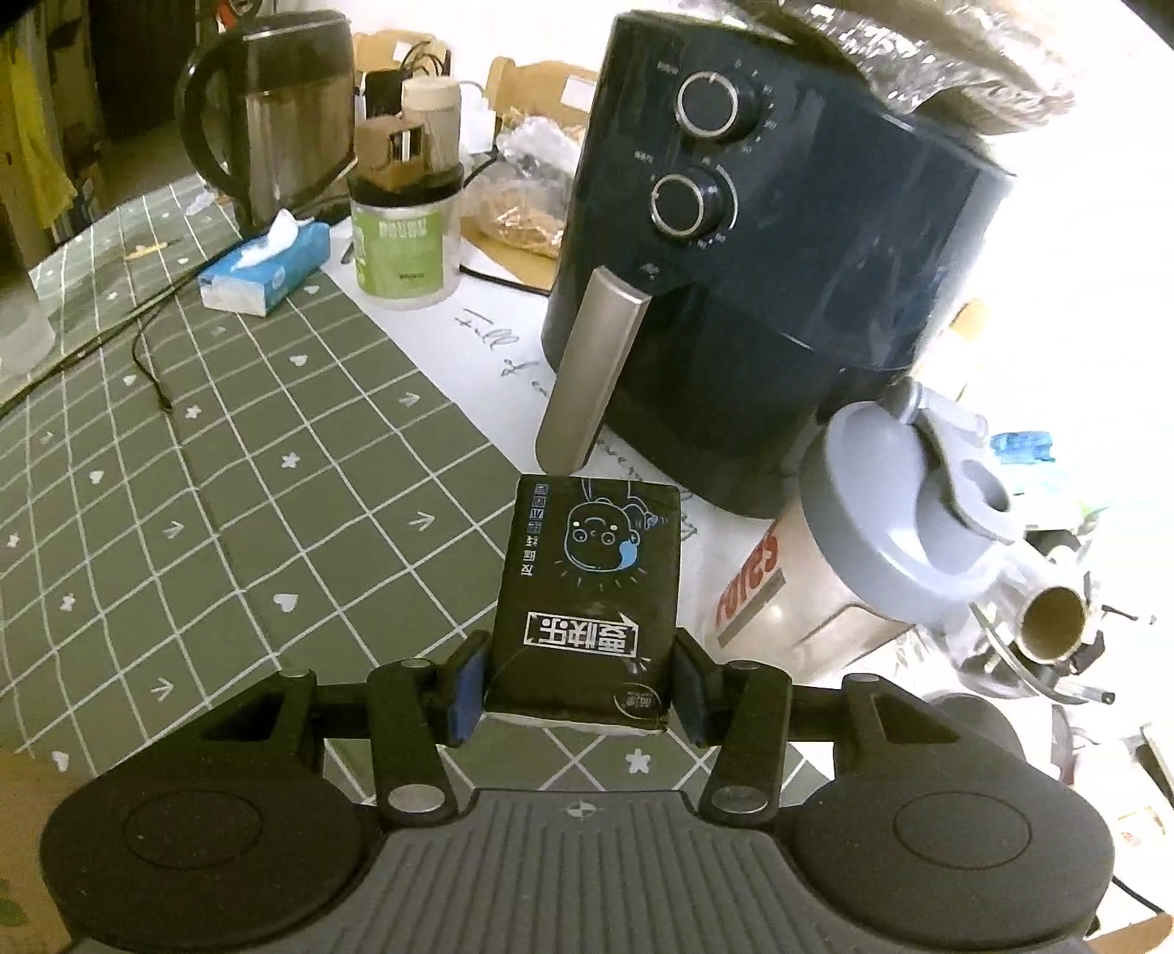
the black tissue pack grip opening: 4.6 centimetres
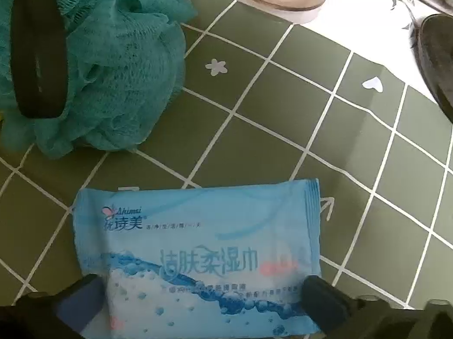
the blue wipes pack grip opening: 6.9 centimetres
